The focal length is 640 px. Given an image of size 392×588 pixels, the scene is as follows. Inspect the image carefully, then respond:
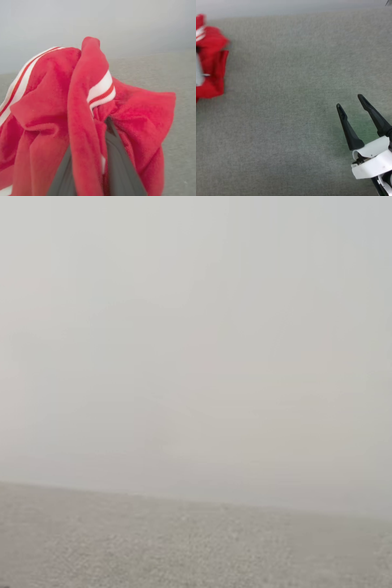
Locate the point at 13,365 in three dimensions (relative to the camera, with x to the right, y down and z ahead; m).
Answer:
(-0.168, -0.024, 0.585)

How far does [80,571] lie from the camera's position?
301 mm

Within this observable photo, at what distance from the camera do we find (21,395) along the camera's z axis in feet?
1.949

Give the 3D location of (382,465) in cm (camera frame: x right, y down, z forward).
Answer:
(14.9, 6.0, 53.6)

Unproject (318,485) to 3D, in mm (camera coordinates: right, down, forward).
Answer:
(103, 81, 556)

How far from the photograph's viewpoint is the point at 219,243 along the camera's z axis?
51.3cm

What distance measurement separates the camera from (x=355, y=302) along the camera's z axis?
504mm

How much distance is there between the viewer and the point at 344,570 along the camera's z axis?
11.75 inches

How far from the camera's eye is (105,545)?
32.7cm

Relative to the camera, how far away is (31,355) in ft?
1.899

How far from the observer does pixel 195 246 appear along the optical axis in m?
0.517

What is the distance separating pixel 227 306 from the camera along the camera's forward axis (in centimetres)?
52.7
